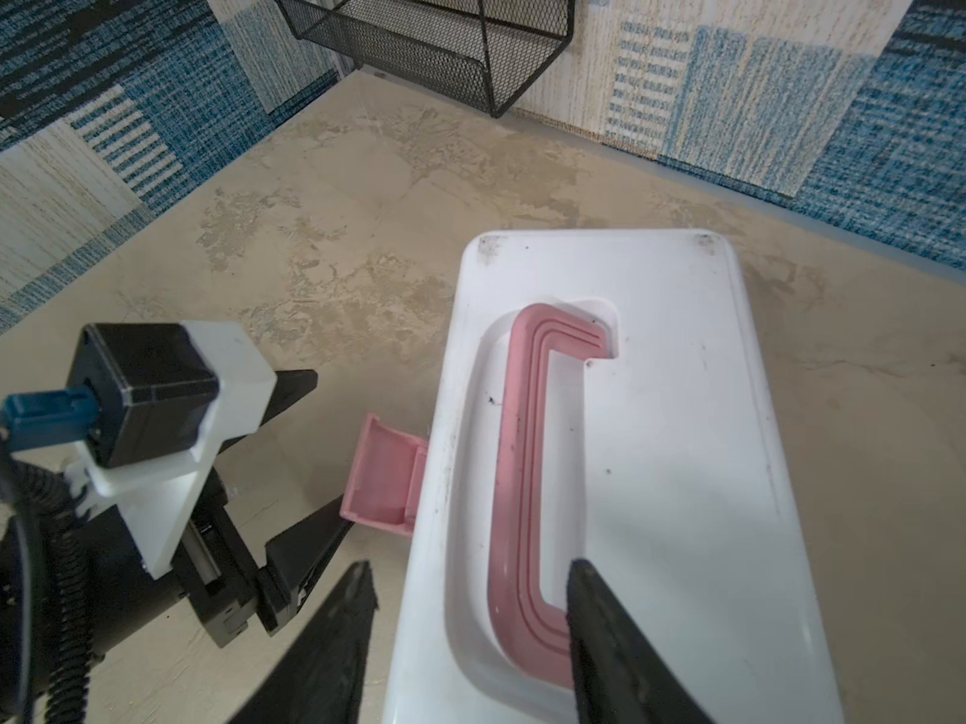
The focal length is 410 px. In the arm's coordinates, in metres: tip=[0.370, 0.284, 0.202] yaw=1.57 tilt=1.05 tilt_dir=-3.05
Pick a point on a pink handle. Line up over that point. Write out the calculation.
Pink handle: at (530, 627)
Spot straight below the gripper: (486, 605)
Gap right in the picture ≈ 0.014 m
Gap up in the picture ≈ -0.006 m
Picture right, in the arm's axes = (cos(yaw), sin(yaw)) = (cos(1.57), sin(1.57)) = (0.001, 1.000)
Picture up, in the arm's axes = (-sin(yaw), cos(yaw)) = (-1.000, 0.001)
Move = gap right × picture right + gap up × picture up = 0.014 × (0.001, 1.000) + (-0.006) × (-1.000, 0.001) = (0.006, 0.014) m
Target = tip + move = (0.370, 0.284) + (0.006, 0.014) = (0.376, 0.298) m
Distance to move = √(0.006² + 0.014²) = 0.015 m
Lined up before moving (within 0.02 m)? 0.015 < 0.02, so yes
